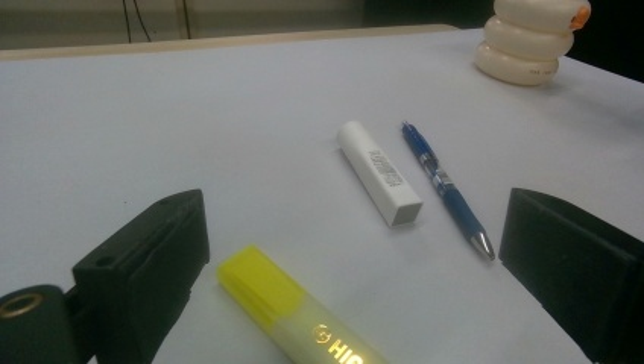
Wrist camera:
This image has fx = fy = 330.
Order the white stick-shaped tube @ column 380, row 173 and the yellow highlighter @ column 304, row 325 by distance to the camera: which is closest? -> The yellow highlighter
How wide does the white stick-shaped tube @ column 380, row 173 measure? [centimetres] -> Approximately 2.2 cm
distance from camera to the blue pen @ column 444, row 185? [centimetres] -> Approximately 22.6 cm
